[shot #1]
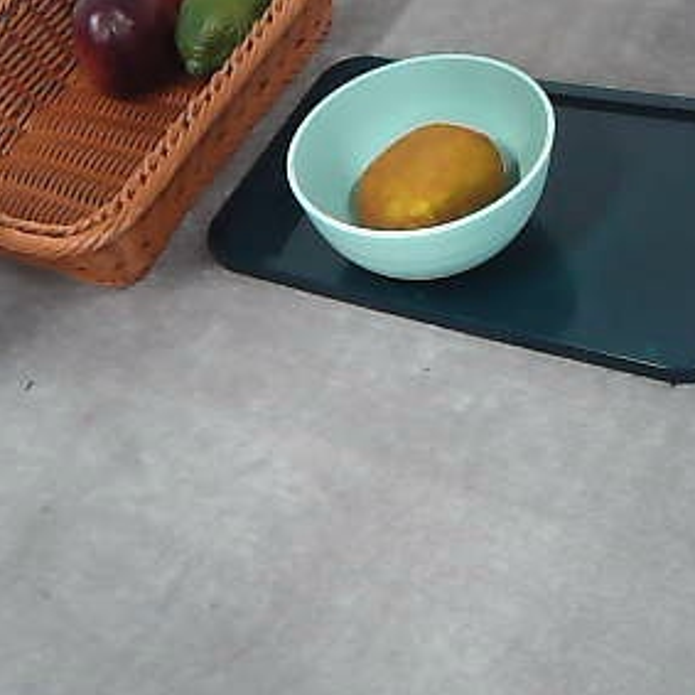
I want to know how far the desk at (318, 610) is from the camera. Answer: 42.9cm
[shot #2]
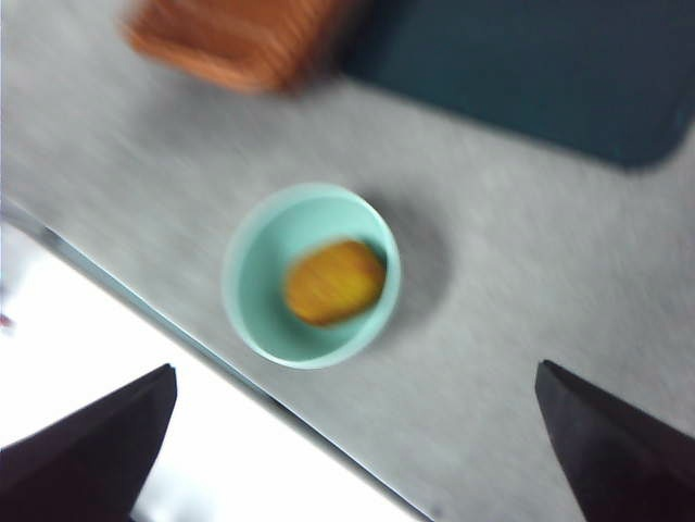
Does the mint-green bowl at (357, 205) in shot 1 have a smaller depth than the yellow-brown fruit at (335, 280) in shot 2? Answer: Nope
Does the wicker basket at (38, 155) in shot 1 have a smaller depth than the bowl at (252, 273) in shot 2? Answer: Nope
